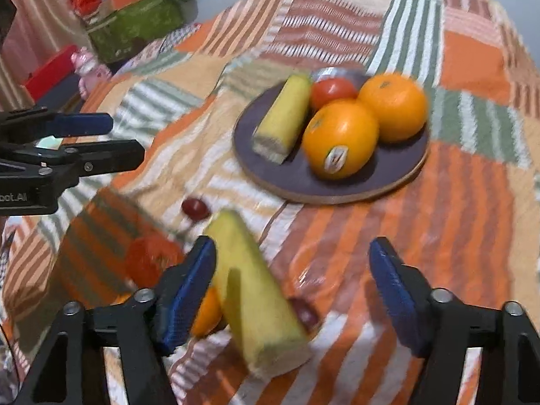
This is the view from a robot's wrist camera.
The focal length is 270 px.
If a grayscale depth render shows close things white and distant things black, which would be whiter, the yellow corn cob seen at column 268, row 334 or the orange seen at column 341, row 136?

The yellow corn cob.

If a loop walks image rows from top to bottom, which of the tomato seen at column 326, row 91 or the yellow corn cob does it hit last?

The yellow corn cob.

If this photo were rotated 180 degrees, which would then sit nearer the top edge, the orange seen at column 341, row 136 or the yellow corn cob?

The yellow corn cob.

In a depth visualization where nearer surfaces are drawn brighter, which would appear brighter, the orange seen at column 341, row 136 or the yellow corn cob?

The yellow corn cob.

